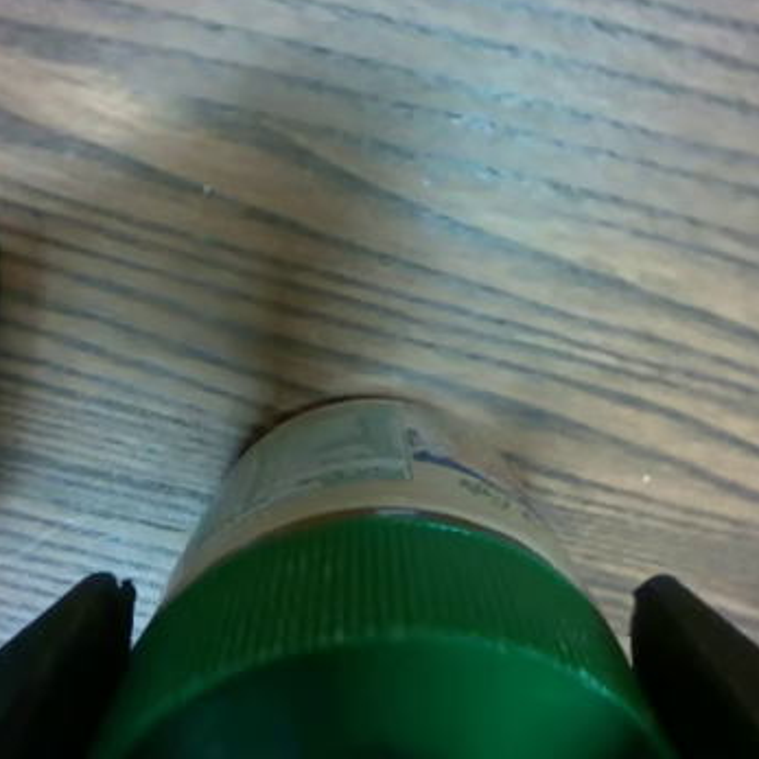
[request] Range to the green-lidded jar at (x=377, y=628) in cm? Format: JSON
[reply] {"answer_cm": 6.4}
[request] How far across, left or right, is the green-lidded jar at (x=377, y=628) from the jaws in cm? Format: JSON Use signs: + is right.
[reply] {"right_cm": -0.2}
